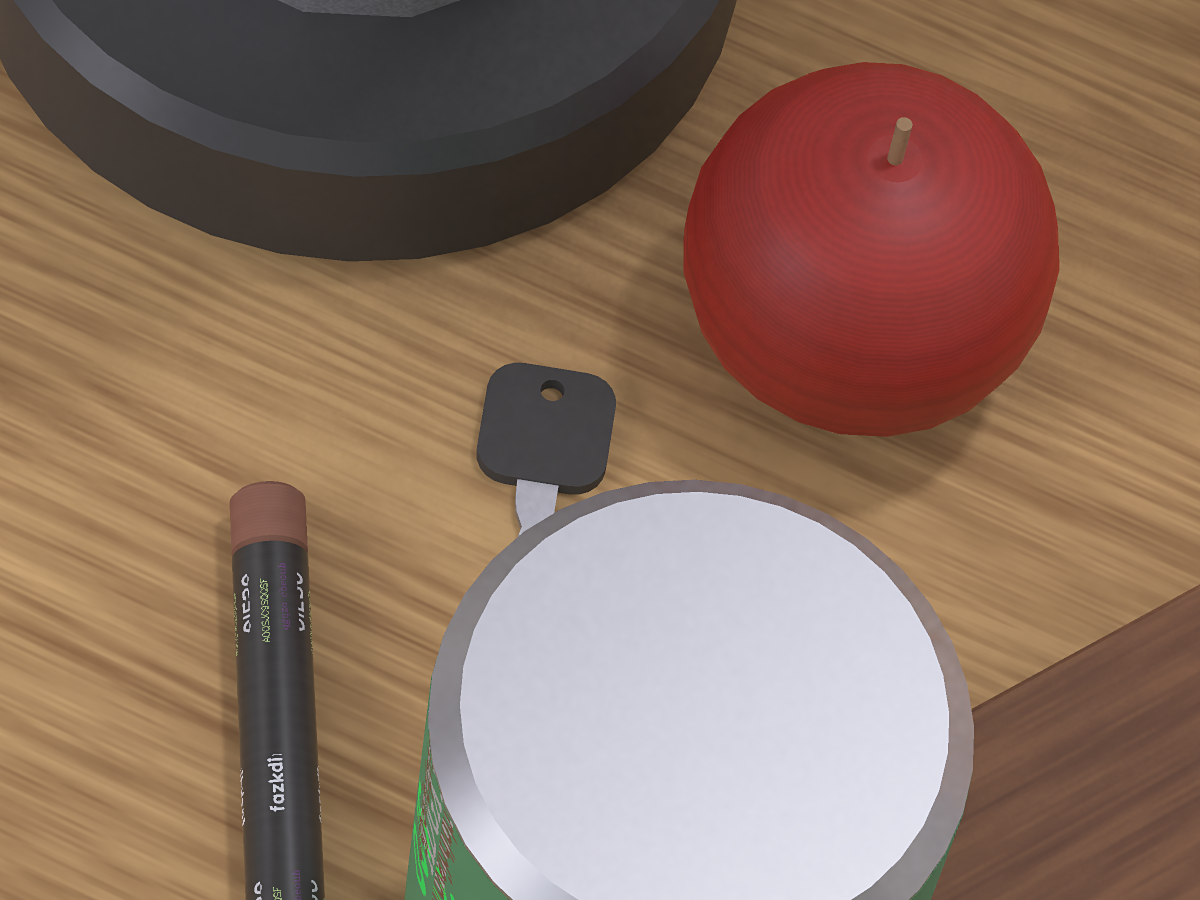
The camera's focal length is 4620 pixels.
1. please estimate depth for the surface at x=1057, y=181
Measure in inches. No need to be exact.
The picture puts the surface at x=1057, y=181 at a depth of 31 inches.
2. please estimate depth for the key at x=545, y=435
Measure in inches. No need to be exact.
The picture puts the key at x=545, y=435 at a depth of 30 inches.
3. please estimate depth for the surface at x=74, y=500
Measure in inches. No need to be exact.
The picture puts the surface at x=74, y=500 at a depth of 29 inches.
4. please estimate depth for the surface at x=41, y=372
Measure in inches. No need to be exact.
The picture puts the surface at x=41, y=372 at a depth of 30 inches.
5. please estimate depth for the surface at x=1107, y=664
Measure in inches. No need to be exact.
The picture puts the surface at x=1107, y=664 at a depth of 28 inches.
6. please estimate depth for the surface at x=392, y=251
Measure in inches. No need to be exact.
The picture puts the surface at x=392, y=251 at a depth of 30 inches.
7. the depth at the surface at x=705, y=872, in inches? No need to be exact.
Relative to the camera, the surface at x=705, y=872 sits at a depth of 24 inches.
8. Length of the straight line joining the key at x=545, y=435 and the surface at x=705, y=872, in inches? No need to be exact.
Measured point to point, the key at x=545, y=435 and the surface at x=705, y=872 are 6 inches apart.
